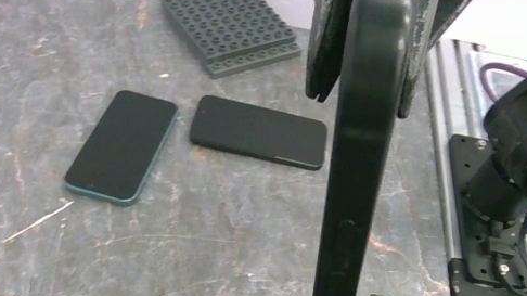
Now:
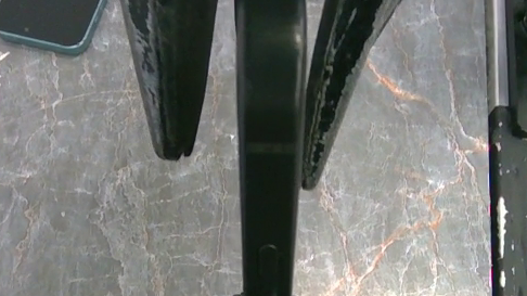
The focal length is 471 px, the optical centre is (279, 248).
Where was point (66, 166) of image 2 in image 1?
[114, 293]
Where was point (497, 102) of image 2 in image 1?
[452, 255]
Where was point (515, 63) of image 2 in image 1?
[464, 227]
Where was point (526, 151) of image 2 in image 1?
[478, 293]
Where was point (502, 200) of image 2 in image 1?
out of view
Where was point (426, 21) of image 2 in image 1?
[396, 193]
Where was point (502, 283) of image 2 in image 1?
out of view
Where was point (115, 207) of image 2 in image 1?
out of view
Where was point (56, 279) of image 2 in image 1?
out of view
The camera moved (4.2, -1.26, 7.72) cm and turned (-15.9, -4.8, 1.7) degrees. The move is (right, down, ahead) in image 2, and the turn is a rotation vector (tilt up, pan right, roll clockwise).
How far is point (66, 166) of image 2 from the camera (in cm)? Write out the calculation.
Same point in image 1: (114, 293)
Lens distortion: small
Without the rotation = (114, 293) rotated by (15.9, 4.8, -1.7) degrees = (155, 166)
Disparity in x = 155 - 66 = 89 px
Pixels from centre = 155 - 279 = -124 px
Depth = (focal length * move right - pixels from centre * move ahead) / disparity = (471 * 4.2 - (-124) * 7.72) / 89 = (1978.2 - (-957.28)) / 89 = 2935.48 / 89 = 33.0 cm
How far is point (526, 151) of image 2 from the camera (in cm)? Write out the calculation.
Same point in image 1: (478, 293)
Lens distortion: small
Without the rotation = (478, 293) rotated by (15.9, 4.8, -1.7) degrees = (529, 153)
Disparity in x = 529 - 526 = 3 px, too small to triangulate
Depth ≈ 35.5 cm
